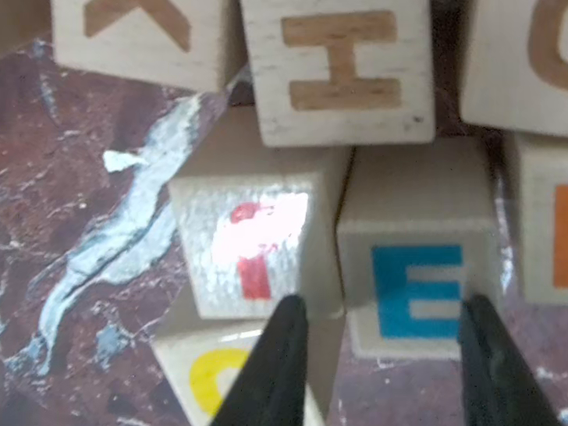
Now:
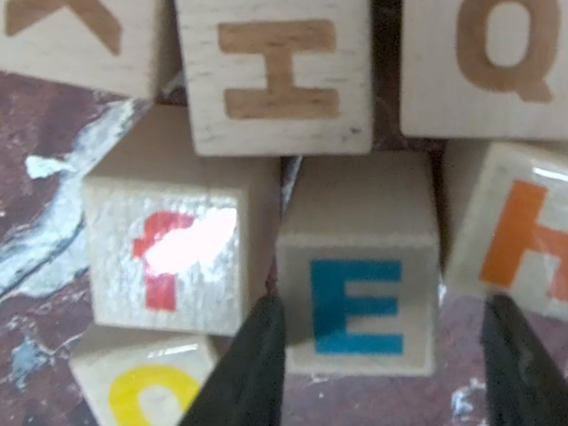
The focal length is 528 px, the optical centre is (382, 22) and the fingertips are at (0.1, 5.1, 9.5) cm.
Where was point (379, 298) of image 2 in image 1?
[441, 282]
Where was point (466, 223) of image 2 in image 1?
[525, 206]
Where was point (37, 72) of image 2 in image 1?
[113, 71]
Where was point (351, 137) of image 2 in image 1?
[413, 126]
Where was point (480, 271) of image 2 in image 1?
[540, 254]
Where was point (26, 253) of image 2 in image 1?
[106, 243]
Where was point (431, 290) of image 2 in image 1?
[494, 274]
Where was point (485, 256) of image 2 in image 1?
[550, 244]
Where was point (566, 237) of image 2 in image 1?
out of view
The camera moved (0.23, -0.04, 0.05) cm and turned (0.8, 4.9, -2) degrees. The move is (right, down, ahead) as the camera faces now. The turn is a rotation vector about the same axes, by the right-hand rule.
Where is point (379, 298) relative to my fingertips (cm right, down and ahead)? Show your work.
Match in image 1: (441, 282)
Lens distortion: small
Corrected for the turn = (441, 282) rotated by (-0.8, -4.9, 2) degrees = (387, 291)
Shift in x = 387 − 379 = 8 px, too small to triangulate
Estimated depth ≈ 9.3 cm
Right of the camera ≈ 0.0 cm
Down from the camera ≈ 4.6 cm
From the fingertips = (right, down, depth) − fingertips = (0.0, 4.6, 9.3) − (0.1, 5.1, 9.5) = (-0.1, -0.5, -0.2) cm
Between the fingers? yes
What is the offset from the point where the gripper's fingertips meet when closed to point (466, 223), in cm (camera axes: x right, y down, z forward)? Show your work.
Match in image 1: (525, 206)
Lens distortion: small
Corrected for the turn = (525, 206) rotated by (-0.8, -4.9, 2) degrees = (472, 215)
Shift in y = 215 − 223 = -8 px, too small to triangulate
Estimated depth ≈ 9.2 cm
Right of the camera ≈ 1.5 cm
Down from the camera ≈ 3.3 cm
From the fingertips = (right, down, depth) − fingertips = (1.5, 3.3, 9.2) − (0.1, 5.1, 9.5) = (1.4, -1.8, -0.3) cm
Between the fingers? maybe
